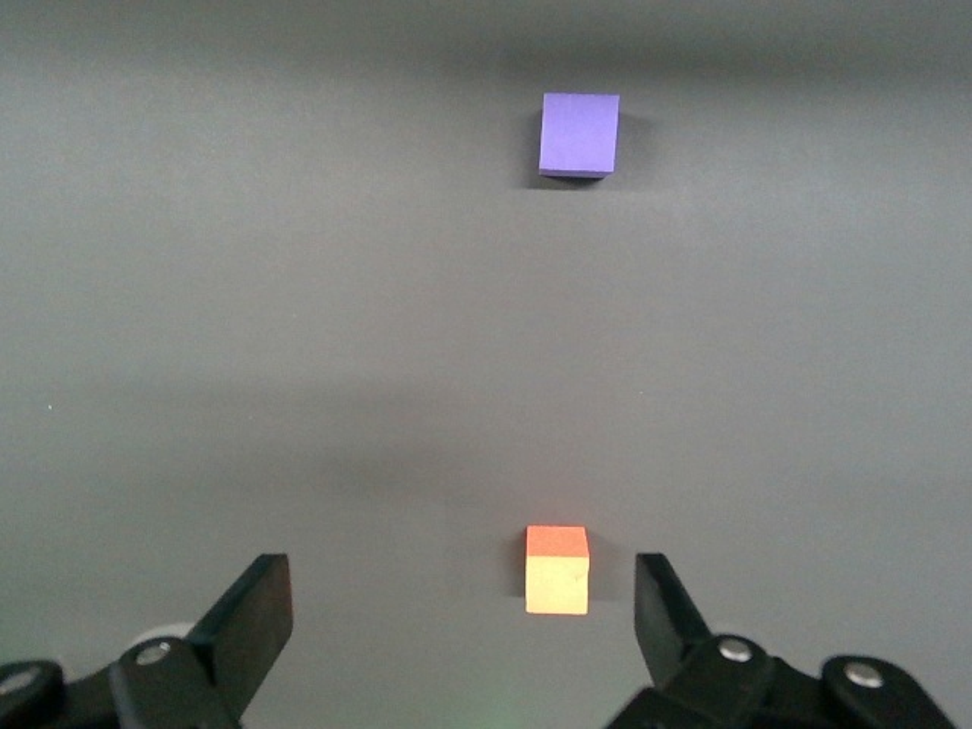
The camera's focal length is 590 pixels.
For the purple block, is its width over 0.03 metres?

yep

